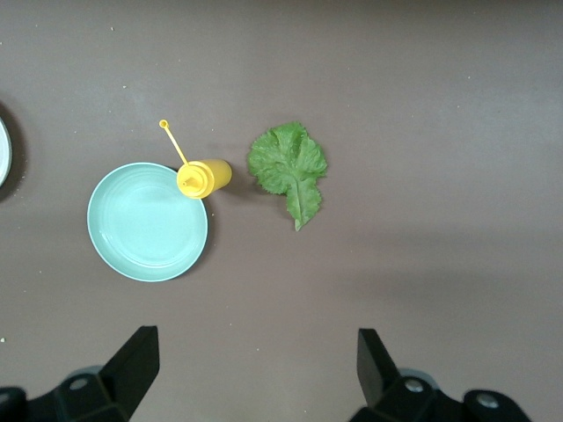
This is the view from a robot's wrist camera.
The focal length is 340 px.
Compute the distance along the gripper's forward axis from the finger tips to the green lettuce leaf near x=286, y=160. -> 39.2 centimetres
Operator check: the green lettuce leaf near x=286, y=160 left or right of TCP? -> right
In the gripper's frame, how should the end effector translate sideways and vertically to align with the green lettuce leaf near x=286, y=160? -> right 1.9 centimetres, up 9.8 centimetres
